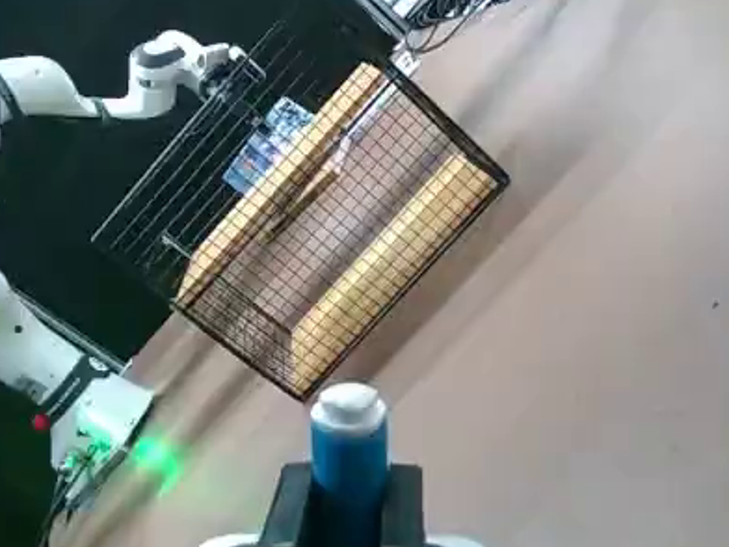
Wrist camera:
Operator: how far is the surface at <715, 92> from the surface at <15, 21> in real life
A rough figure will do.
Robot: The direct distance between the surface at <15, 21> and the surface at <715, 92> works out to 62 inches.
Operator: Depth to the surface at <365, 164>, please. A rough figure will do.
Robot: The camera's distance to the surface at <365, 164> comes out to 29 inches.
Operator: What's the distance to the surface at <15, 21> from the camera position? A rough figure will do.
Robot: In this image, the depth of the surface at <15, 21> is roughly 63 inches.
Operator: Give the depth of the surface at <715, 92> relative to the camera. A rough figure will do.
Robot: Relative to the camera, the surface at <715, 92> sits at a depth of 19 inches.
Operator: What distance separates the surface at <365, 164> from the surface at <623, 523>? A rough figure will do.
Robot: The real-world distance between the surface at <365, 164> and the surface at <623, 523> is approximately 20 inches.
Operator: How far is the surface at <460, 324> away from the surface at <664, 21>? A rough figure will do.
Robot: distance from the surface at <460, 324> to the surface at <664, 21> is roughly 13 inches
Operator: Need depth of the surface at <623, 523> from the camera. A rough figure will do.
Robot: Along the camera's viewing axis, the surface at <623, 523> is 12 inches out.
